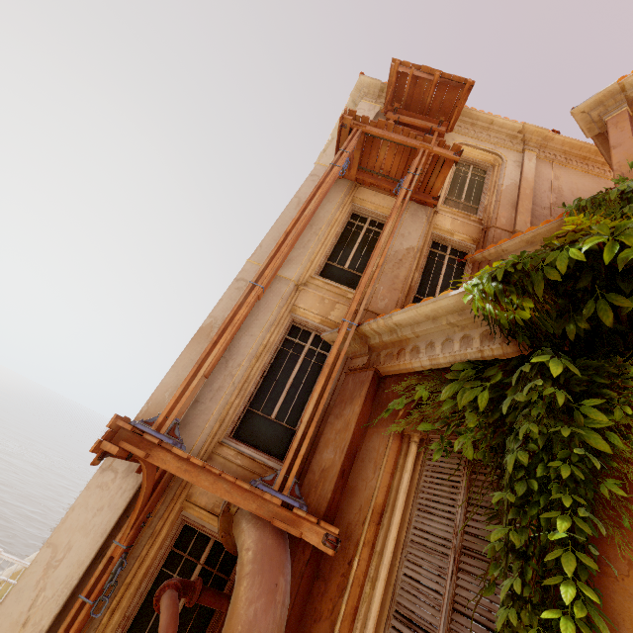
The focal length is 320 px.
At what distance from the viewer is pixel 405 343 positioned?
4359 mm

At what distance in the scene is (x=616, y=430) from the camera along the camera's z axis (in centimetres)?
215

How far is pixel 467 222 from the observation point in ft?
27.5

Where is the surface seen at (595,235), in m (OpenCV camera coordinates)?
(2.13, -0.61, 2.41)

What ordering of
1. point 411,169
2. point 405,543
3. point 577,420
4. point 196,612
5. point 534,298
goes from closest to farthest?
point 577,420, point 534,298, point 405,543, point 196,612, point 411,169

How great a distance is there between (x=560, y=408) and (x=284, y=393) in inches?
172

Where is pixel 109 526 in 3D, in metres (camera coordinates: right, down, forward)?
(-2.83, 2.87, 4.32)

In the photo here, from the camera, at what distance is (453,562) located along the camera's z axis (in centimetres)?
274

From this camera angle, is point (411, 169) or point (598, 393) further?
point (411, 169)

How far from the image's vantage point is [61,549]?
4.16 m

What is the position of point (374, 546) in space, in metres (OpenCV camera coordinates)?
(0.59, 2.34, 3.22)

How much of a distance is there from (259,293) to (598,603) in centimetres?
433

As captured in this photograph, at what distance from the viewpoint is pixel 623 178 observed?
5930 millimetres

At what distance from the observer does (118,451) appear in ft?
11.2

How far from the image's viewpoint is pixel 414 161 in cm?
679

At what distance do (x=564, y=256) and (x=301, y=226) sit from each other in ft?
12.8

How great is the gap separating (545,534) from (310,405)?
2.49 m

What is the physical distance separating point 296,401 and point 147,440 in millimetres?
2805

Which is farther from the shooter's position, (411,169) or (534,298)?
(411,169)

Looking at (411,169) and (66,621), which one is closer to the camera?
(66,621)

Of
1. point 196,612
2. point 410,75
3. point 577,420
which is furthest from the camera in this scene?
point 410,75

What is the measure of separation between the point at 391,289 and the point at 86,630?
22.8 feet

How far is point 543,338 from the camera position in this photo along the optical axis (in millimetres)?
2840
